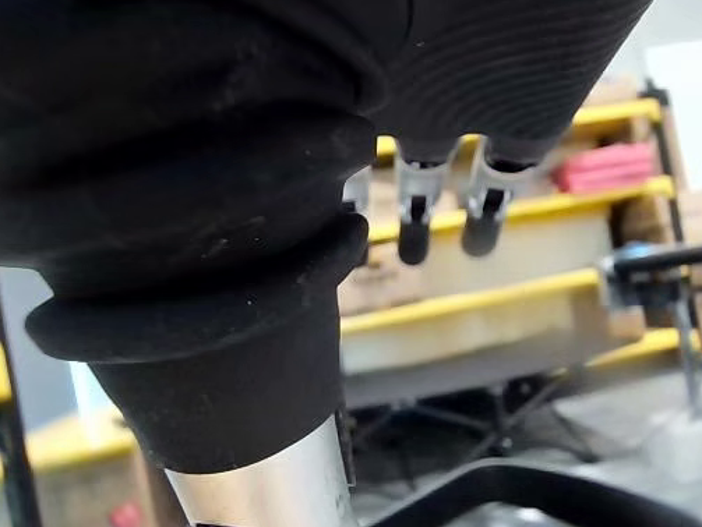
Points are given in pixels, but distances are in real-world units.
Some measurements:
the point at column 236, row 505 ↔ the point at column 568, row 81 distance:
9.2 centimeters
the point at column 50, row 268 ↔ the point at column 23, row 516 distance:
98.2 centimeters
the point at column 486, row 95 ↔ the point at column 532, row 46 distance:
1.4 centimeters
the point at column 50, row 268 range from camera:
5.4 centimeters
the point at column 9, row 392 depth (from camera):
75.9 centimeters
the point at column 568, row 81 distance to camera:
7.1 centimeters
